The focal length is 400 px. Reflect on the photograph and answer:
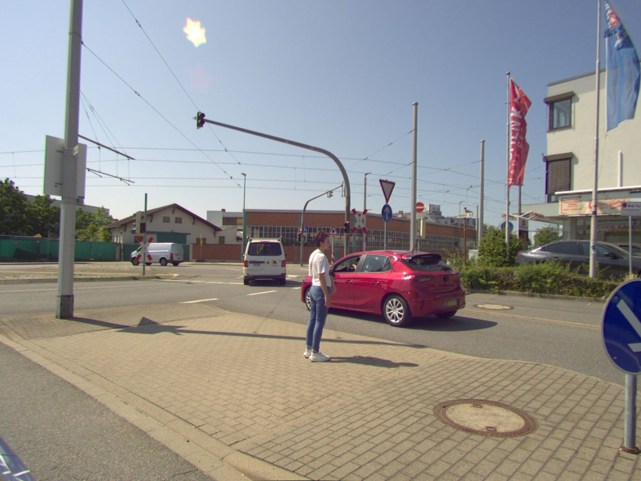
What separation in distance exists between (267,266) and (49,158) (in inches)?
370

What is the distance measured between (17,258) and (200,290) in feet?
108

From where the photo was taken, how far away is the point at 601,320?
8460 mm

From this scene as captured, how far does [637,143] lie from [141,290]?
2507cm

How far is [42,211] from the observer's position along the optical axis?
68.7m

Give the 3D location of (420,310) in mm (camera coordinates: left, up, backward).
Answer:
(-1766, -1193, -7128)

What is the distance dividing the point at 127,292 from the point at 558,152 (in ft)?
79.5

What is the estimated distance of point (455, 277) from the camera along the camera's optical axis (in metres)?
7.44

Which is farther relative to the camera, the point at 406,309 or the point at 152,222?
the point at 152,222

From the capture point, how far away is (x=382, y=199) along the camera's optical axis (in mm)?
12599

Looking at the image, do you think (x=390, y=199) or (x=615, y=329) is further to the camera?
(x=390, y=199)

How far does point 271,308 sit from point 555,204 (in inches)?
796

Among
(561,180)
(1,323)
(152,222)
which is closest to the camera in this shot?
(1,323)

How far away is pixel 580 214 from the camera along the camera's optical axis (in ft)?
68.5

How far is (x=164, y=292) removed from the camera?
15160 millimetres

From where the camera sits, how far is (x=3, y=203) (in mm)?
54126

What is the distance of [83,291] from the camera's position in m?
14.6

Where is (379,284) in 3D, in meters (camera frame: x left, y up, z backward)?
(-1.15, -0.83, -7.81)

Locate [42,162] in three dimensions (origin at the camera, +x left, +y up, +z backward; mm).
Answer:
(5610, 1535, -7857)

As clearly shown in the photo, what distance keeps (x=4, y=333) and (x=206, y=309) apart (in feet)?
16.2

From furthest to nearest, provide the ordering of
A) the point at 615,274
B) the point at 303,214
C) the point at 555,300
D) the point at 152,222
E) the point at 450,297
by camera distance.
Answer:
1. the point at 152,222
2. the point at 303,214
3. the point at 615,274
4. the point at 555,300
5. the point at 450,297

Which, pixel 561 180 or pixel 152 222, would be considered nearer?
pixel 561 180

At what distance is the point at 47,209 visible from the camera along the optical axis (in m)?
69.9
